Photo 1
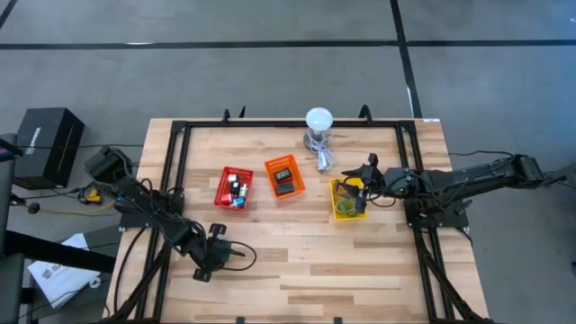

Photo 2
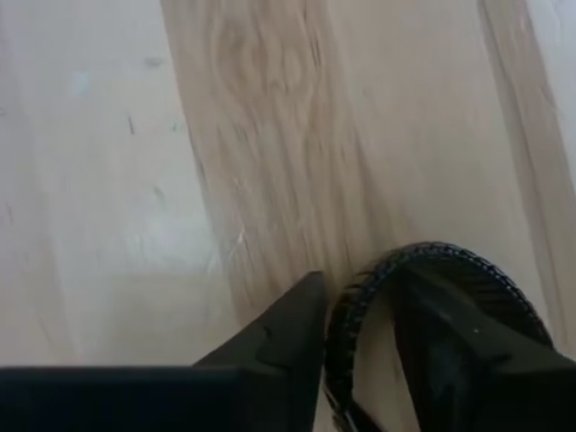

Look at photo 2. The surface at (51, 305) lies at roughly 113 mm from the camera.
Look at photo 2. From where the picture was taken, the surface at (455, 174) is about 110 mm away.
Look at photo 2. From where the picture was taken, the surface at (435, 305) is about 77 mm away.
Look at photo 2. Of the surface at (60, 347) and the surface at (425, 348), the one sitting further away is the surface at (60, 347).
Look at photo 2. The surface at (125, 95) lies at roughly 114 mm from the camera.
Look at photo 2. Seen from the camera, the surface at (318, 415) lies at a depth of 110 mm.
